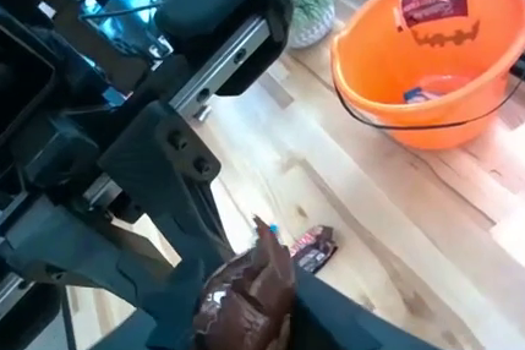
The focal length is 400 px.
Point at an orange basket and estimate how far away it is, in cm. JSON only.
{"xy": [432, 55], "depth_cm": 45.7}
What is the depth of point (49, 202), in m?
0.137
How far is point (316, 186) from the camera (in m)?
0.527
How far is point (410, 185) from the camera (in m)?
0.453
